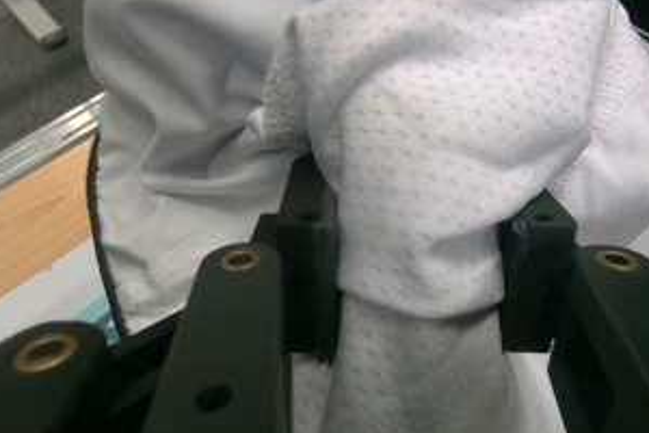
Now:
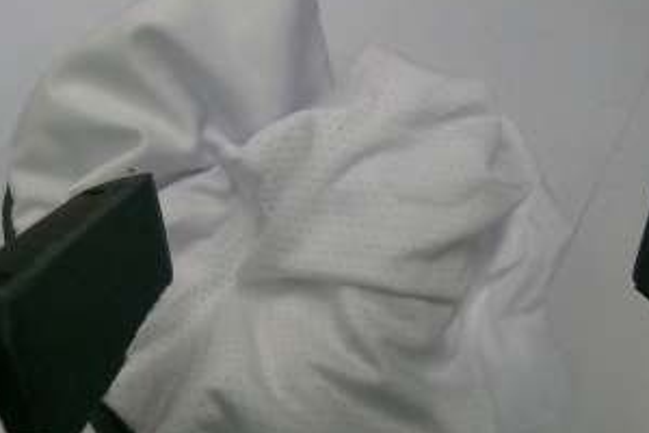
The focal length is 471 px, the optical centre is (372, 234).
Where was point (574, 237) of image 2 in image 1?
hidden
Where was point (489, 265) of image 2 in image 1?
hidden
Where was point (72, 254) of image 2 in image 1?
on the gripper
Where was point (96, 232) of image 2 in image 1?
on the gripper
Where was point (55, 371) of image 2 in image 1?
on the gripper
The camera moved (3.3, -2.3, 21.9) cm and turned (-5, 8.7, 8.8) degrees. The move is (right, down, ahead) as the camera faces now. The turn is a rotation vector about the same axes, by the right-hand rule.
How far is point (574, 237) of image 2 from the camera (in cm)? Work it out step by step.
In image 1: hidden, so can't triangulate
Depth ≈ 19.7 cm
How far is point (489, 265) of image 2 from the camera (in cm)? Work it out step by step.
In image 1: hidden, so can't triangulate
Depth ≈ 15.6 cm
